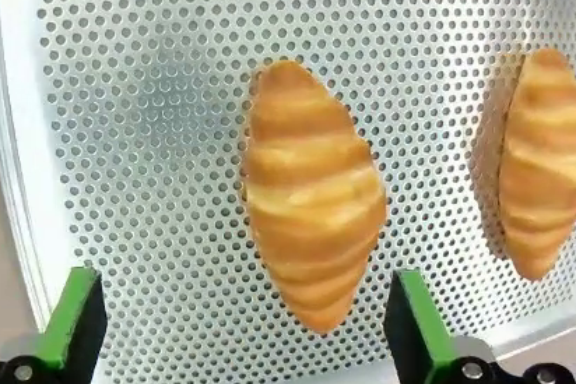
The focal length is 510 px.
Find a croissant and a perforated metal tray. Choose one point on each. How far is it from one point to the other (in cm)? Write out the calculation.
Croissant: at (315, 190), depth ≈ 22.2 cm
Perforated metal tray: at (130, 16), depth ≈ 23.6 cm
Difference across the image ≈ 11.9 cm
Depth difference = 23.6 - 22.2 = 1.4 cm
Total distance = √(difference across the image² + depth difference²) = √(11.9² + 1.4²) = 12.0 cm
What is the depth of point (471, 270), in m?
0.300
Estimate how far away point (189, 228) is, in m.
0.266
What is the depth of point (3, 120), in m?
0.232
